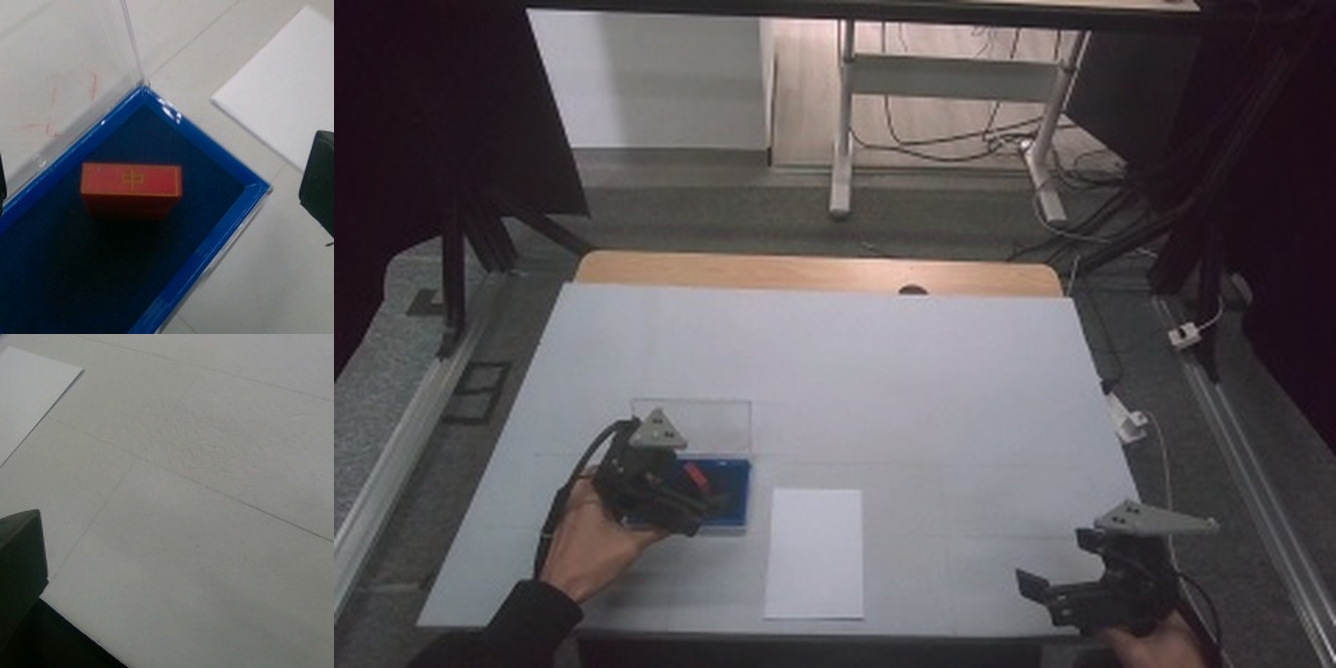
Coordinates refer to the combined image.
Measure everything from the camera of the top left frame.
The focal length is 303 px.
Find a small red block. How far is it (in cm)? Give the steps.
Location: (133, 187)
Opposite edges: (80, 189), (181, 193)
Size in the image = sqrt((181 - 80)^2 + (193 - 189)^2) = 101 px
Physical size ≈ 3.2 cm
Distance = focal length * physical size / size in the image = 303 * 3.2 / 101 = 9.6 cm
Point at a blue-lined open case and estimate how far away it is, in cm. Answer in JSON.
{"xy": [46, 277], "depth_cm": 12.6}
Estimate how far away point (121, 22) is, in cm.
19.7
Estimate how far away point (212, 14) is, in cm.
20.3
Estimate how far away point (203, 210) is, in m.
0.138
